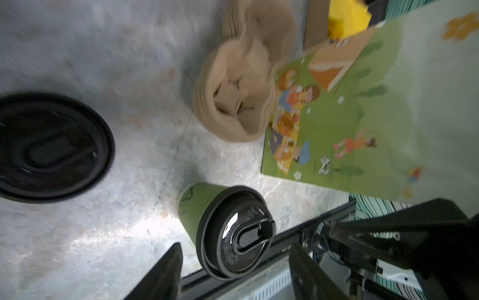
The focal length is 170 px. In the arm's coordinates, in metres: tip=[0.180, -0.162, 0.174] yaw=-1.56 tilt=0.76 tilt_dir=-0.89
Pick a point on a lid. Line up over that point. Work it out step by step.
Lid: pixel (57, 145)
Going straight down, the gripper lands at: (159, 191)
Offset right in the image ≈ -0.088 m
Offset up in the image ≈ 0.057 m
Image right, in the arm's axes = (cos(yaw), sin(yaw)) = (cos(-1.56), sin(-1.56)) = (0.011, -1.000)
Image up, in the arm's axes = (-sin(yaw), cos(yaw)) = (1.000, 0.011)
Move = offset right × image right + offset up × image up = -0.088 × (0.011, -1.000) + 0.057 × (1.000, 0.011) = (0.056, 0.089) m
Target = tip + move = (0.180, -0.162) + (0.056, 0.089) = (0.236, -0.073) m
Length of the move = √(0.056² + 0.089²) = 0.105 m
Lined up to begin with (within 0.02 m)? 0.105 ≥ 0.02, so no
